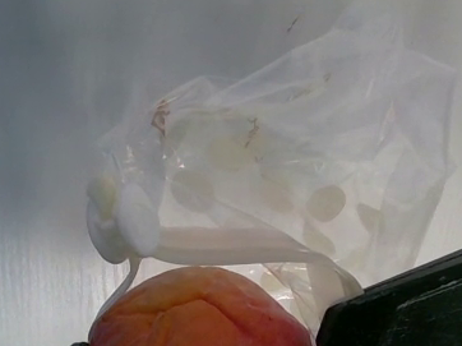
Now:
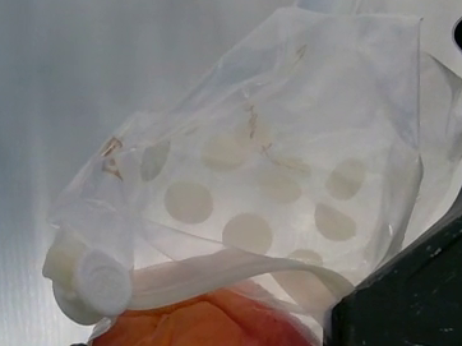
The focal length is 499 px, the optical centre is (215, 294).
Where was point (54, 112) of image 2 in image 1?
[71, 65]
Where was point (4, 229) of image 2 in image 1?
[6, 195]
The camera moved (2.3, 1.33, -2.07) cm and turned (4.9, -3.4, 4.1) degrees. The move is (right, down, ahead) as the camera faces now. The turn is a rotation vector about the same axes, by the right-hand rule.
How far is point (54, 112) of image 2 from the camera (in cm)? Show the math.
Match in image 1: (71, 65)
Lens distortion: small
Corrected for the turn = (71, 65) rotated by (-4.9, 3.4, -4.1) degrees = (93, 127)
Disparity in x = 93 − 54 = 39 px
Pixels from centre = 93 − 215 = -122 px
Depth = (focal length × move right − pixels from centre × move ahead) / disparity = (499 × 2.3 − (-122) × (-2.07)) / 39 = (1147.7 − 252.54) / 39 = 895.16 / 39 = 23.0 cm
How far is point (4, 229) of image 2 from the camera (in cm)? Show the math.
Match in image 1: (6, 195)
Lens distortion: small
Corrected for the turn = (6, 195) rotated by (-4.9, 3.4, -4.1) degrees = (37, 254)
Disparity in x = 37 − 4 = 33 px
Pixels from centre = 37 − 215 = -178 px
Depth = (focal length × move right − pixels from centre × move ahead) / disparity = (499 × 2.3 − (-178) × (-2.07)) / 33 = (1147.7 − 368.46) / 33 = 779.24 / 33 = 23.6 cm
